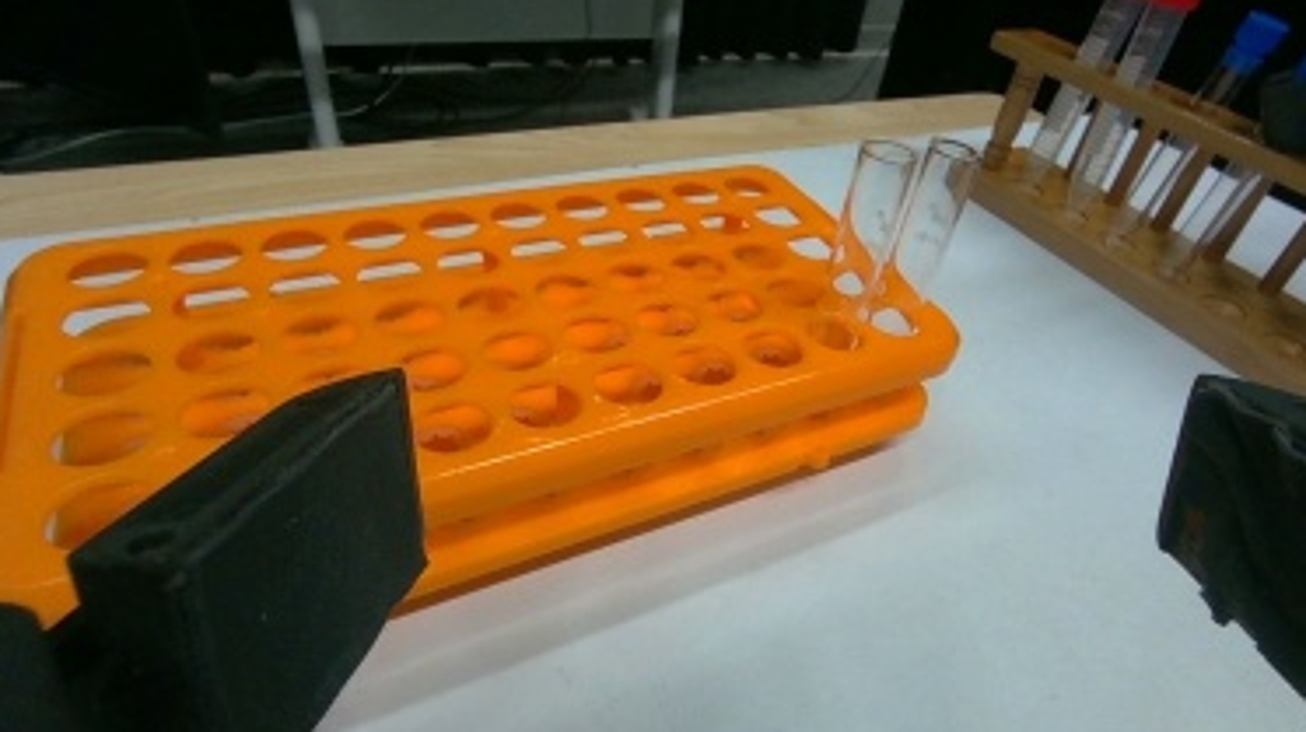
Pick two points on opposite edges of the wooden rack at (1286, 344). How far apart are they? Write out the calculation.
Physical size ≈ 9.2 cm
Edges: (1166, 327), (1252, 124)
Size in the image = √((1252 − 1166)² + (327 − 124)²) = 220 px
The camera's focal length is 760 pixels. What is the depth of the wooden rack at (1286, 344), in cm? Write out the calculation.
Distance from the camera = focal length × physical size / size in the image = 760 × 9.2 / 220 = 31.8 cm
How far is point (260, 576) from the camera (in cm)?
6.1
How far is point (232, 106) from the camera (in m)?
1.73
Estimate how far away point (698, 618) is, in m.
0.20
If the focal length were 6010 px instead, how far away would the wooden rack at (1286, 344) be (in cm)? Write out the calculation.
Distance from the camera = focal length × physical size / size in the image = 6010 × 9.2 / 220 = 251.3 cm
